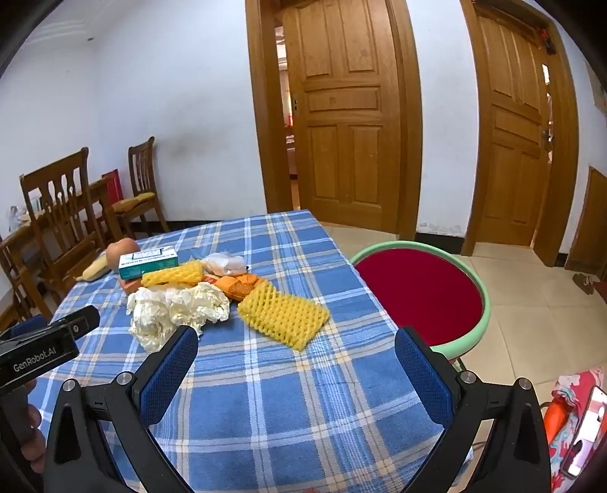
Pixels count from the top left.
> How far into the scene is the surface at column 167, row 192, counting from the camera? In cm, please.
174.4
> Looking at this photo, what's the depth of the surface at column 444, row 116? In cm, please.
91.1
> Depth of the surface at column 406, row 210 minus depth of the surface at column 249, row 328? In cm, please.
103.3
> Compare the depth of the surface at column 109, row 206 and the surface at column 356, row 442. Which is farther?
surface at column 109, row 206
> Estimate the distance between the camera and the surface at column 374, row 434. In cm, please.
13.6
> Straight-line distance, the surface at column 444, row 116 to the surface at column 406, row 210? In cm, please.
62.6
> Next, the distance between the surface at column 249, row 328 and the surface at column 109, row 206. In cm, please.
143.9
